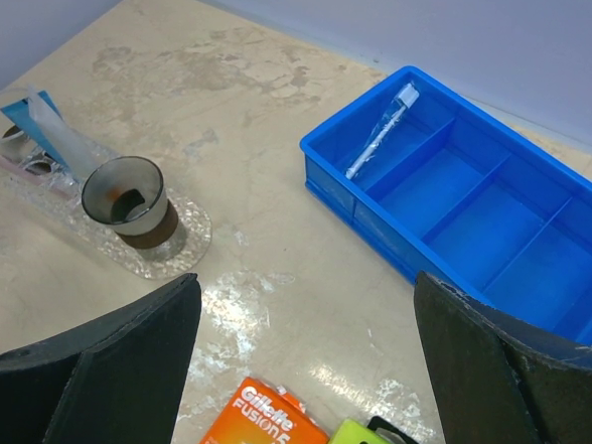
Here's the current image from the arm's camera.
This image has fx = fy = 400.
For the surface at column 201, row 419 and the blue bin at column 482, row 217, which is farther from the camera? The blue bin at column 482, row 217 is further.
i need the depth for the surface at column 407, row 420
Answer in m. Maybe 0.39 m.
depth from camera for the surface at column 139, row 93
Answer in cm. It's roughly 63 cm from the lens.
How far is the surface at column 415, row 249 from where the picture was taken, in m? The surface at column 415, row 249 sits about 0.39 m away.
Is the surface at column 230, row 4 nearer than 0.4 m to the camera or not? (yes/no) No
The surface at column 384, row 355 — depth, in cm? Roughly 42 cm.
